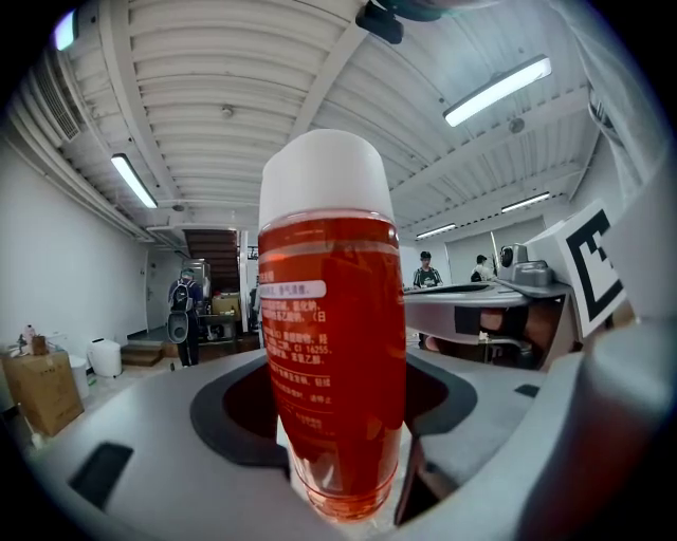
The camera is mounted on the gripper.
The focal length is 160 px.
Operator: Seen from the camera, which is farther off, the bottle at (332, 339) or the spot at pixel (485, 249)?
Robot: The spot at pixel (485, 249).
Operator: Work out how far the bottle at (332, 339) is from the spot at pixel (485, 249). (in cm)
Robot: 574.3 cm.
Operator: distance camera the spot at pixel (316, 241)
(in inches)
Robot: 2.2 in.
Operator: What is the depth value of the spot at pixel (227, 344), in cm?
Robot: 249.8 cm.
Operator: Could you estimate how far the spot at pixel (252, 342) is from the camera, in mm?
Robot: 2824 mm.
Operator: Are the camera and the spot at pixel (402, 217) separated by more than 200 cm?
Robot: Yes.
